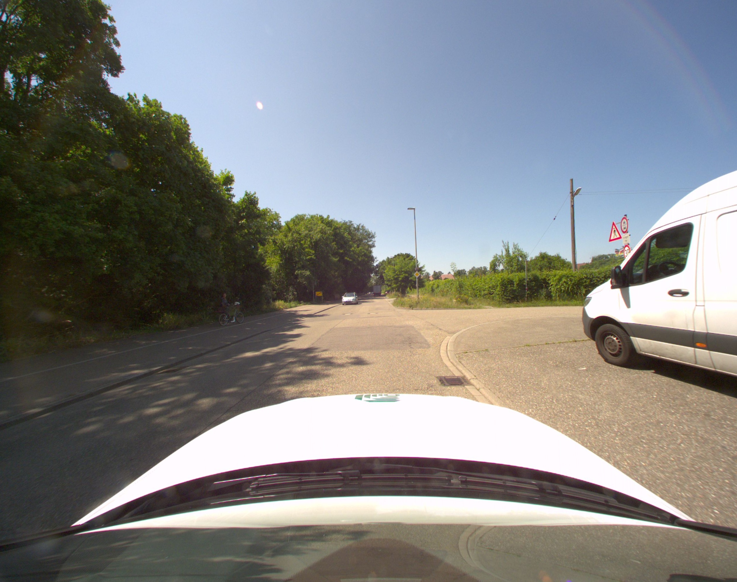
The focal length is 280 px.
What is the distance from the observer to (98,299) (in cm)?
1237

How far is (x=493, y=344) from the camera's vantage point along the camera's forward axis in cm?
683

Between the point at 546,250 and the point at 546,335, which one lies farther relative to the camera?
the point at 546,250

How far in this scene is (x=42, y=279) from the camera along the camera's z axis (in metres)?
11.0

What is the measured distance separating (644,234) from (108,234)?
14.7 metres

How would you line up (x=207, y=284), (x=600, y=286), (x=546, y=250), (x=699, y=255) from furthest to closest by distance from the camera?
(x=546, y=250)
(x=207, y=284)
(x=600, y=286)
(x=699, y=255)

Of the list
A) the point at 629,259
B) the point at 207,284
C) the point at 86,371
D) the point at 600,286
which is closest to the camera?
the point at 629,259

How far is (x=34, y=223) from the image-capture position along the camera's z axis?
6.93m

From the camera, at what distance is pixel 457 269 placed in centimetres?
2159

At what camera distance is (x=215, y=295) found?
58.0 feet

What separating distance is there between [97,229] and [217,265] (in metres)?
7.49

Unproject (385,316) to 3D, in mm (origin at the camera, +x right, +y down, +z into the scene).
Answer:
(703, 1581, 16191)

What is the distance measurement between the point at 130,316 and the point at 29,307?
3.92 m

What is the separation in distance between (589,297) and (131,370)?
973 cm

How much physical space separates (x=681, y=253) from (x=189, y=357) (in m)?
10.1

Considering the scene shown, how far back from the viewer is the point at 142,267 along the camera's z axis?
1020cm

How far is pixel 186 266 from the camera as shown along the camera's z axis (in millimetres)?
13253

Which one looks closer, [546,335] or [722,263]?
[722,263]

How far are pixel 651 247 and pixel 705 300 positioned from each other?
3.39 feet

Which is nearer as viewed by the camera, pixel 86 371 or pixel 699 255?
pixel 699 255

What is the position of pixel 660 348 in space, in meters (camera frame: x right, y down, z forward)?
(4.01, 0.82, 3.84)

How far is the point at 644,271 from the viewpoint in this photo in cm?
403

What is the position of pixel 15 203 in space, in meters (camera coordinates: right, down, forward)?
(-9.30, -2.20, 7.16)
